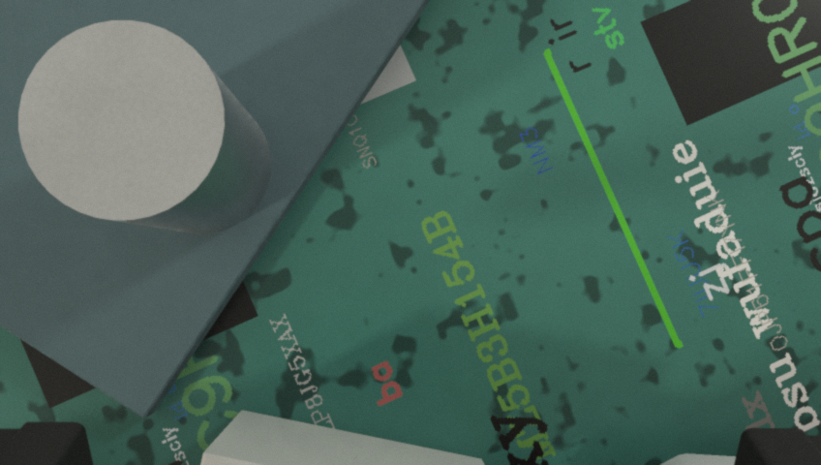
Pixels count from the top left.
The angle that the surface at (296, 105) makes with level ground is 0°.
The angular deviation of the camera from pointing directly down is 4°.
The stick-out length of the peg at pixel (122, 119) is 5.6 cm.
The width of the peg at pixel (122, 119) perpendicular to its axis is 3.6 cm.
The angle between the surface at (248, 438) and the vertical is 0°.
